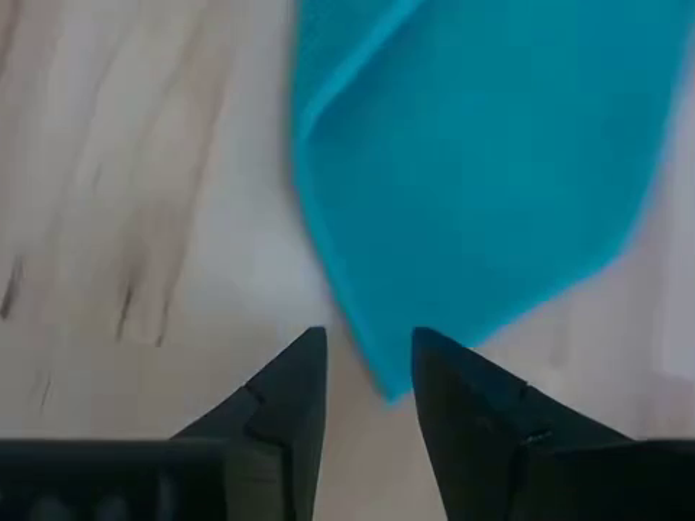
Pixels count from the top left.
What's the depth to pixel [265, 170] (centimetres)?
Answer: 13.5 cm
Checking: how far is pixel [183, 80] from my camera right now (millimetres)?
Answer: 129 mm
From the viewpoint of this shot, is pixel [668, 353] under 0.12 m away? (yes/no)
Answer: no
